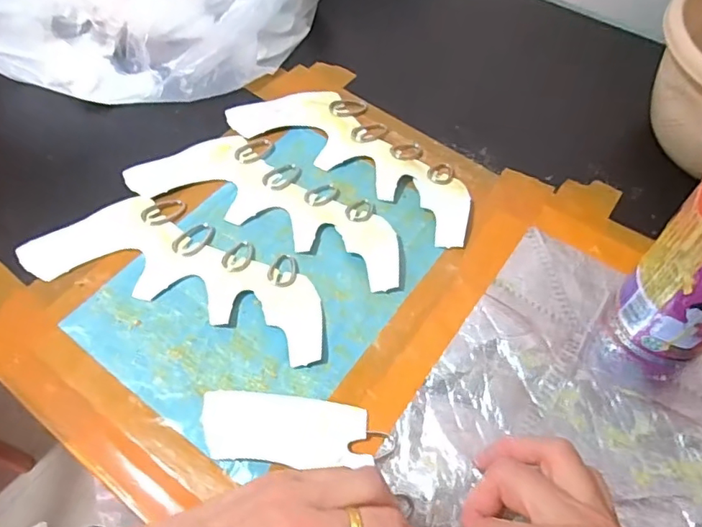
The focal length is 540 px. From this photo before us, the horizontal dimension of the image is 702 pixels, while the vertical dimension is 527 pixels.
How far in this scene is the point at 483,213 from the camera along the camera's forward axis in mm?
407

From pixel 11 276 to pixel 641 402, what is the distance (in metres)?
0.415

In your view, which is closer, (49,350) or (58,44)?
(49,350)

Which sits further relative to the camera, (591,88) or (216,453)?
(591,88)

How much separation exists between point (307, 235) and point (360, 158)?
0.281ft

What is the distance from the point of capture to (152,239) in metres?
0.383

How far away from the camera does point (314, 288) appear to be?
1.213 feet

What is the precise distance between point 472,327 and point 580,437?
0.293ft

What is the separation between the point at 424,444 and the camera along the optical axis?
31.6cm

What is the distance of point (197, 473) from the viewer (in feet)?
0.992

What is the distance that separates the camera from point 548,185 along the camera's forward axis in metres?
0.428

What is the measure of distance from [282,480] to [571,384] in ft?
0.619

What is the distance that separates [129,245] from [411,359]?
0.693ft

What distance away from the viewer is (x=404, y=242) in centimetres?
39.2

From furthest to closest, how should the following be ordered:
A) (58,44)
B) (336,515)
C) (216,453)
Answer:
(58,44) > (216,453) > (336,515)

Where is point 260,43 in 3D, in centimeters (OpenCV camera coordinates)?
(-8.3, -20.0, 49.1)

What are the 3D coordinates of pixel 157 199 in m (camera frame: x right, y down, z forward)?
(-0.145, -0.048, 0.403)

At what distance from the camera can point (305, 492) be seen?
9.95 inches

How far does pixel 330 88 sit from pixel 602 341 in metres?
0.303

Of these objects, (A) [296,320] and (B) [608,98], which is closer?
(A) [296,320]

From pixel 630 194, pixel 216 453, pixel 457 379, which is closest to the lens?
pixel 216 453

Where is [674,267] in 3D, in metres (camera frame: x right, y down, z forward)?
(0.180, 0.002, 0.303)

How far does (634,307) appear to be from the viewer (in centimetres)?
34.3
